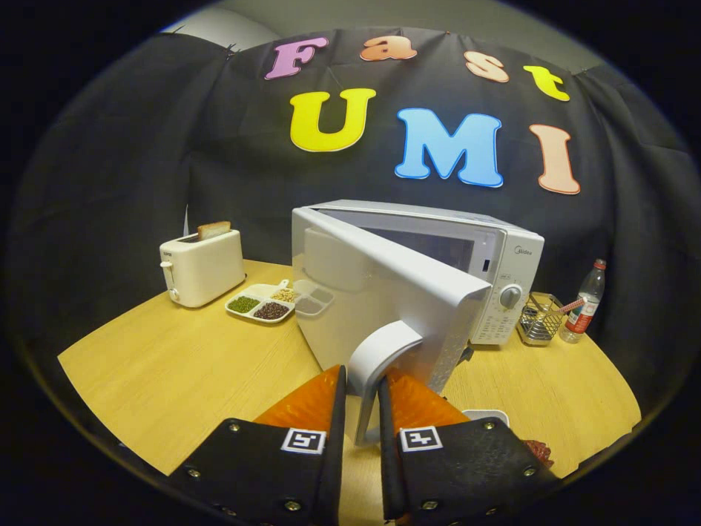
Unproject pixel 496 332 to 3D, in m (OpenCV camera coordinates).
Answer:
(0.257, 0.140, 0.356)

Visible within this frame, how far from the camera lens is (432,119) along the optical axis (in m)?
0.626

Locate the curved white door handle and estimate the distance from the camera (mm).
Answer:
(374, 366), 114 mm

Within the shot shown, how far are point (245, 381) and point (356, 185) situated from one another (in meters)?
0.693

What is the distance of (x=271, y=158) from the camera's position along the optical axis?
770 millimetres

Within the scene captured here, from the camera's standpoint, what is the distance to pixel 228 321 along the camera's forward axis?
1.420 ft

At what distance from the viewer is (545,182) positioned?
53.8 cm

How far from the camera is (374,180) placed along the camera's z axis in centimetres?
73.6

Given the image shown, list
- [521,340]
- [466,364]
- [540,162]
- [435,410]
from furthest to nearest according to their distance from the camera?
[540,162]
[521,340]
[466,364]
[435,410]

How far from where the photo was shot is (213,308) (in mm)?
475

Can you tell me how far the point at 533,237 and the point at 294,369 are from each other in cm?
42.8

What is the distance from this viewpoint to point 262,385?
0.934 ft

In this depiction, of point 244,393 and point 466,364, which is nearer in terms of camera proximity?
point 244,393

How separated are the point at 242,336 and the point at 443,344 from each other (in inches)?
15.35

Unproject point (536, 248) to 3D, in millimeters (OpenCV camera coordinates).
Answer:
(281, -29, 289)

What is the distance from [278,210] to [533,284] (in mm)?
910

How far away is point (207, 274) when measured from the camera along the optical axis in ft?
1.598

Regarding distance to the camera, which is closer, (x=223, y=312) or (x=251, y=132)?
(x=223, y=312)

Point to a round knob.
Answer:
[510, 296]

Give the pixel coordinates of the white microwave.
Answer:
[459,254]
